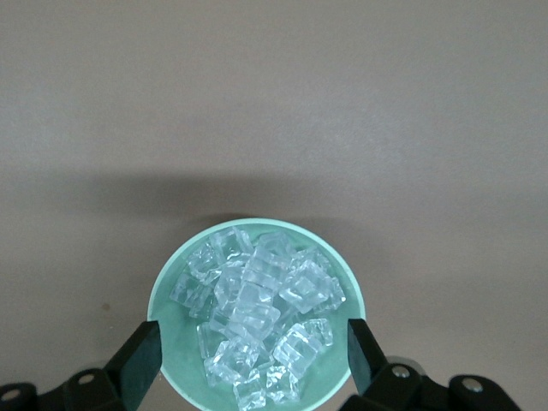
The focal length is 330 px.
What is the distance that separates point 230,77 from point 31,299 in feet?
0.759

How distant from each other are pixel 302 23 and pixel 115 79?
0.140 metres

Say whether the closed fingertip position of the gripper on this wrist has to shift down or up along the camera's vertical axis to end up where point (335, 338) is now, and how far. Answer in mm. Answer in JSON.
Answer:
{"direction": "down", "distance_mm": 27}

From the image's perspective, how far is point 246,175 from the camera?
0.807 feet

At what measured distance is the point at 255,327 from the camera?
22.0 cm

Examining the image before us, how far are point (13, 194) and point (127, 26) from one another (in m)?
0.152

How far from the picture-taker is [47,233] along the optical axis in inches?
9.91

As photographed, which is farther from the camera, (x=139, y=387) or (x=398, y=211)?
(x=398, y=211)

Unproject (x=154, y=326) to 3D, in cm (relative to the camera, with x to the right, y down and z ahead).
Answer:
(-5.3, 5.2, 14.4)

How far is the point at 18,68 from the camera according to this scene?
0.777 ft

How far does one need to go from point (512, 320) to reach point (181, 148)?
290 mm

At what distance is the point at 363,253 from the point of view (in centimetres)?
25.3

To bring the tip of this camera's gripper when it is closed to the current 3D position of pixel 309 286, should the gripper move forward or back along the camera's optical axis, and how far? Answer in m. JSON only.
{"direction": "forward", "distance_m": 0.046}

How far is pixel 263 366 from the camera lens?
0.728ft

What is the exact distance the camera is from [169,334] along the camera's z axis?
218 mm

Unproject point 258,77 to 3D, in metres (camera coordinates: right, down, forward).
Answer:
(-0.013, -0.093, 0.237)

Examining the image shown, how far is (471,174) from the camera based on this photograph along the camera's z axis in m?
0.246

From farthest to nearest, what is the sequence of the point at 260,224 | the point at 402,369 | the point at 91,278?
1. the point at 91,278
2. the point at 260,224
3. the point at 402,369

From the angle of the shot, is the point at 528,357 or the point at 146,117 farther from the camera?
the point at 528,357

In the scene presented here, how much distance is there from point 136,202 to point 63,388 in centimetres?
16.4

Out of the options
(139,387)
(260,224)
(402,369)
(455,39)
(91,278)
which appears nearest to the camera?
(402,369)

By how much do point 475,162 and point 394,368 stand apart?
0.196 metres

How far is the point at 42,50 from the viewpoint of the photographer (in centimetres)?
23.5

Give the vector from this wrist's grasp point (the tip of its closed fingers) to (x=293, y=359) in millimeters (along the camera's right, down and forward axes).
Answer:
(22, 42, 57)

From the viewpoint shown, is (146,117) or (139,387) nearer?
(139,387)

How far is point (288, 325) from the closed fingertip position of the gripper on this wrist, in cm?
6.2

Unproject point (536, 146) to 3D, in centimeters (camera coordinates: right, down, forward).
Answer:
(19.3, -4.5, 24.3)
